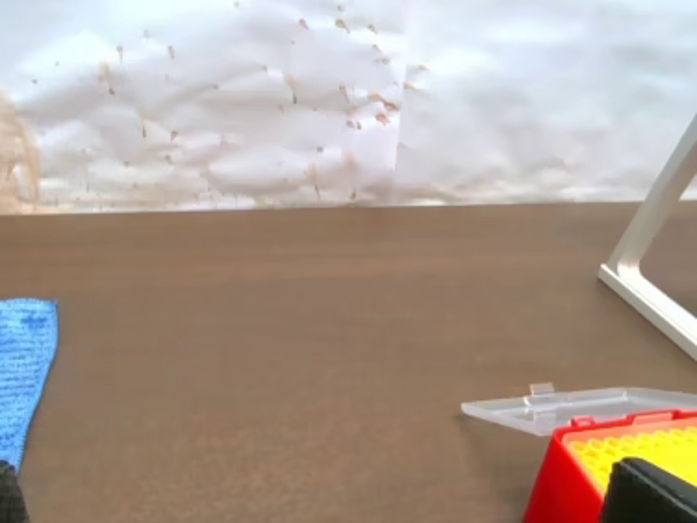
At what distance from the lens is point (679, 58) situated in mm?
701

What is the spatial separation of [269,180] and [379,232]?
0.411ft

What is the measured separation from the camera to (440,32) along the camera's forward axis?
60.9 cm

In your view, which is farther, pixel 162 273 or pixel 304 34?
pixel 304 34

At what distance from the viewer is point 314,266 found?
529 millimetres

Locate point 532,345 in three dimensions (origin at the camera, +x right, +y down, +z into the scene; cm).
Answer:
(13.5, 6.3, 45.4)

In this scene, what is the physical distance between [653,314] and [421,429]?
9.68 inches

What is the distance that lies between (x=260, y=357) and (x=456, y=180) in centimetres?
36.5

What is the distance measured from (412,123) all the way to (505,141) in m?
0.114

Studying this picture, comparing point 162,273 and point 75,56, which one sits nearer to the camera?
point 162,273

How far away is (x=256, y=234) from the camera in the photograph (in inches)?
22.48

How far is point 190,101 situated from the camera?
0.565m

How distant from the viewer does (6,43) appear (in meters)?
0.498

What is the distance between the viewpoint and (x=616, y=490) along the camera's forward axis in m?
0.092

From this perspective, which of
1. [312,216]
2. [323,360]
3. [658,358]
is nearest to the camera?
[323,360]

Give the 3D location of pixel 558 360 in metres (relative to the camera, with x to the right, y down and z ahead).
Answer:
(0.149, 0.071, 0.441)

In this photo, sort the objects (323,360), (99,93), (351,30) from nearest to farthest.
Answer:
(323,360) → (99,93) → (351,30)

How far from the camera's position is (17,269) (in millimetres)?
469

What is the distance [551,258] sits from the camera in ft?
1.934

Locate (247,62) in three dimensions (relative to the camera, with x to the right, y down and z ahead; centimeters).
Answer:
(-9.6, -18.8, 56.6)

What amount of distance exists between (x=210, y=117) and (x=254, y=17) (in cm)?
10.0

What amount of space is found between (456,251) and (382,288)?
0.357ft
